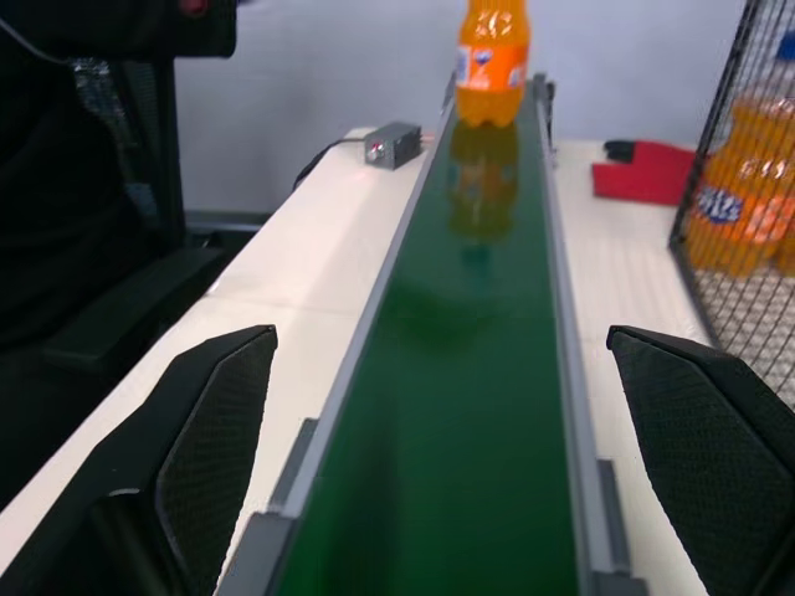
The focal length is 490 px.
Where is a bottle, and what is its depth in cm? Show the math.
Pixel: (495, 30)
Endpoints: (457, 59), (526, 65)
Size in pixels = sqrt((526 - 457)**2 + (65 - 59)**2) = 69 px
Actual size ~ 6.1 cm
Distance from the camera = focal length * actual size / size in pixels = 490 * 6.1 / 69 = 43.3 cm
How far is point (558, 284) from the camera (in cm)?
22.8
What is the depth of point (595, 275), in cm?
38.0
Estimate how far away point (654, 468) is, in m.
0.086
